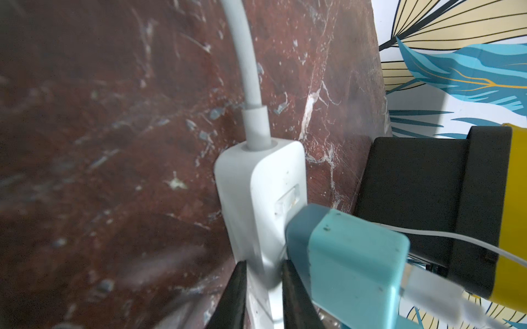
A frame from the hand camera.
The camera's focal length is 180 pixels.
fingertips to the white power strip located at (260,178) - 4.9cm
